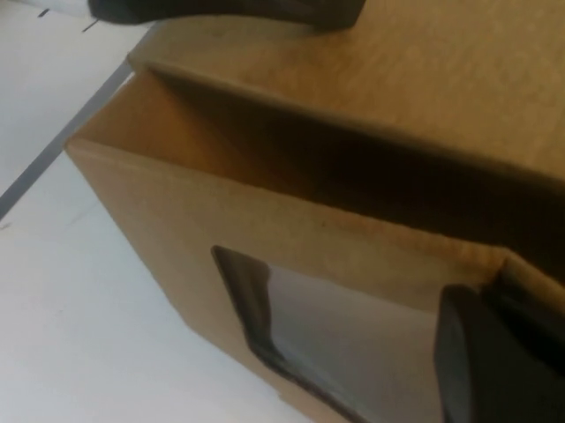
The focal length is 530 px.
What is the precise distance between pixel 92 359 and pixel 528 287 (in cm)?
38.3

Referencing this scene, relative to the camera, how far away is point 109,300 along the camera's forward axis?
455 mm

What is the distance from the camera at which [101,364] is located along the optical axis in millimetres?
415

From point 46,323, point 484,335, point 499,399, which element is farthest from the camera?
point 46,323

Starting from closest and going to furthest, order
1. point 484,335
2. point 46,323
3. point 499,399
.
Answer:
point 499,399 < point 484,335 < point 46,323

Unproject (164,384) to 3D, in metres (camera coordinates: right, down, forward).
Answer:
(-0.081, 0.123, 0.393)

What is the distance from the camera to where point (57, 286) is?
478 millimetres

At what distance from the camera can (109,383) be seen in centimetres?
40.4

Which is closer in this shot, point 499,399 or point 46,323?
point 499,399

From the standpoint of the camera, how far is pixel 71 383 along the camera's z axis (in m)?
0.411

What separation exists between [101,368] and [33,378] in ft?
0.189

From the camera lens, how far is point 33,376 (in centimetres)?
42.2

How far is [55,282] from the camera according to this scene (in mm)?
482

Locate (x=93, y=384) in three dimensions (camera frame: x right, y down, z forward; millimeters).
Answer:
(-137, 127, 406)

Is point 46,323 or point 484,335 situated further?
point 46,323

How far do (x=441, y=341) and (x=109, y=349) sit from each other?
0.357 meters

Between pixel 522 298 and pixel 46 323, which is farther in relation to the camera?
pixel 46 323

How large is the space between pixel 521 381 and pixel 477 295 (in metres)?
0.038

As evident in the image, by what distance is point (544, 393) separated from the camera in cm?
5.9

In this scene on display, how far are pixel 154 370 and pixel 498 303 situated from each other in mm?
346

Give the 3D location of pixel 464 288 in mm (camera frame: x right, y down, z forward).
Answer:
(37, 14, 105)

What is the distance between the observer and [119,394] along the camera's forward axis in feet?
1.298
